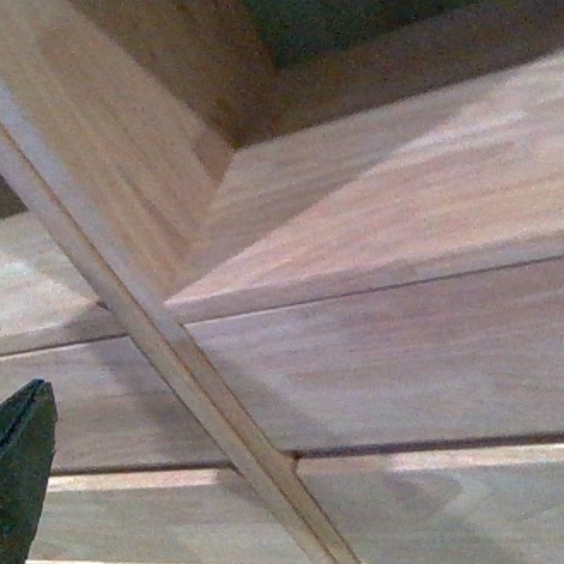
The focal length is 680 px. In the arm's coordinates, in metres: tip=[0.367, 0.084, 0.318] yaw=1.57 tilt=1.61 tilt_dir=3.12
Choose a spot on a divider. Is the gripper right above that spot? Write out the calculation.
Divider: pixel (69, 195)
Where the gripper would land: below the image
Gap right in the image ≈ -0.135 m
Gap up in the image ≈ 0.251 m
Image right, in the arm's axes = (cos(yaw), sin(yaw)) = (cos(1.57), sin(1.57)) = (0.001, 1.000)
Image up, in the arm's axes = (-sin(yaw), cos(yaw)) = (-1.000, 0.001)
Move = gap right × image right + gap up × image up = -0.135 × (0.001, 1.000) + 0.251 × (-1.000, 0.001) = (-0.251, -0.135) m
Goal = tip + move = (0.367, 0.084) + (-0.251, -0.135) = (0.116, -0.051) m
Distance to move = √((-0.251)² + (-0.135)²) = 0.285 m
Lined up (within 0.02 m)? 0.285 ≥ 0.02, so no
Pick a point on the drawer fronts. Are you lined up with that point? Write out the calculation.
Drawer fronts: pixel (528, 351)
Where the gripper would land: below the image
Gap right in the image ≈ 0.050 m
Gap up in the image ≈ 0.208 m
Image right, in the arm's axes = (cos(yaw), sin(yaw)) = (cos(1.57), sin(1.57)) = (0.001, 1.000)
Image up, in the arm's axes = (-sin(yaw), cos(yaw)) = (-1.000, 0.001)
Move = gap right × image right + gap up × image up = 0.050 × (0.001, 1.000) + 0.208 × (-1.000, 0.001) = (-0.208, 0.050) m
Goal = tip + move = (0.367, 0.084) + (-0.208, 0.050) = (0.159, 0.134) m
Distance to move = √((-0.208)² + 0.050²) = 0.214 m
Lined up (within 0.02 m)? 0.214 ≥ 0.02, so no
